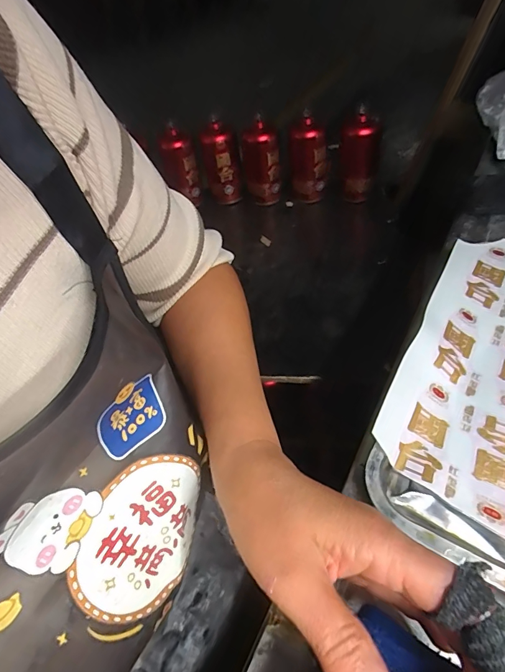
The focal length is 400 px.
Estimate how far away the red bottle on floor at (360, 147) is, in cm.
83.9
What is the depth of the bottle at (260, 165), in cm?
88.1
